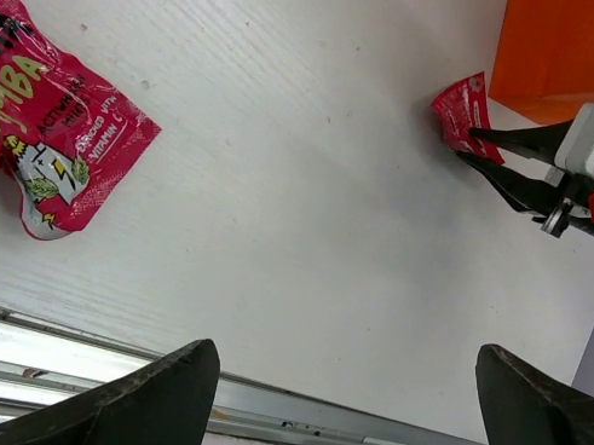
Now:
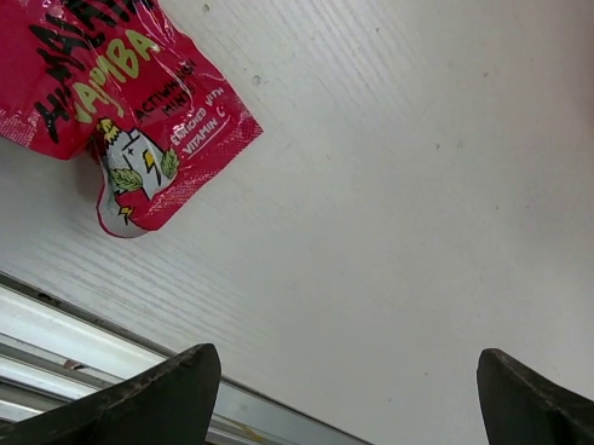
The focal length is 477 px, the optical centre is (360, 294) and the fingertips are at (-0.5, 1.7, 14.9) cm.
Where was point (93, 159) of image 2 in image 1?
[7, 174]
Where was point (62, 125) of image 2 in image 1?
out of view
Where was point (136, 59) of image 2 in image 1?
[27, 81]
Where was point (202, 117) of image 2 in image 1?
[101, 124]
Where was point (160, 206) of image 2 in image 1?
[80, 209]
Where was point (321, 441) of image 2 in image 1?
[287, 410]
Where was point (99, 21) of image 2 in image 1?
out of view
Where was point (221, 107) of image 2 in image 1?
[117, 112]
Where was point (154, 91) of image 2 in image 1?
[50, 107]
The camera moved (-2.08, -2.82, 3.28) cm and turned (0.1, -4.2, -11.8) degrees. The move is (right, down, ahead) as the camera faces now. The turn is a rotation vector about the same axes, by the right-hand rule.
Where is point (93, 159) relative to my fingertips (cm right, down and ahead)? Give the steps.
In image 1: (7, 174)
Lens distortion: small
Without the rotation = (7, 174) rotated by (-0.1, 4.2, 11.8) degrees = (88, 118)
Parallax in y = 118 − 159 = -41 px
Pixels from centre = 118 − 294 = -176 px
Depth = (focal length × move down − pixels from centre × move ahead) / parallax = (477 × (-2.82) − (-176) × 3.28) / (-41) = (-1345.14 − (-577.28)) / (-41) = -767.86 / (-41) = 18.7 cm
Right of the camera ≈ -10.6 cm
Down from the camera ≈ -5.4 cm
From the fingertips = (right, down, depth) − fingertips = (-10.6, -5.4, 18.7) − (-0.5, 1.7, 14.9) = (-10.1, -7.1, 3.8) cm
Would closing now pinch that exact spot? no
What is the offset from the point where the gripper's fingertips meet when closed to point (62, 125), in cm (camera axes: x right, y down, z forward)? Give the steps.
In image 1: out of view, so can't triangulate
Depth by eye ≈ 16.2 cm
Right of the camera ≈ -10.3 cm
Down from the camera ≈ -5.9 cm
From the fingertips = (right, down, depth) − fingertips = (-10.3, -5.9, 16.2) − (-0.5, 1.7, 14.9) = (-9.8, -7.6, 1.3) cm
Would closing now pinch that exact spot? no
